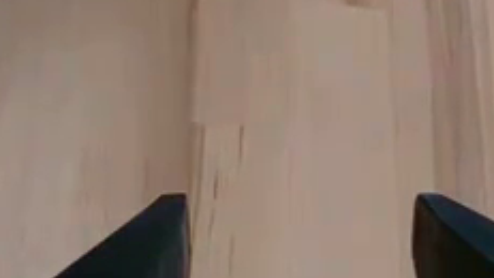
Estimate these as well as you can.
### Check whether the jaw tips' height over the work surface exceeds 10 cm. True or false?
True.

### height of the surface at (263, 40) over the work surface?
0.0 cm.

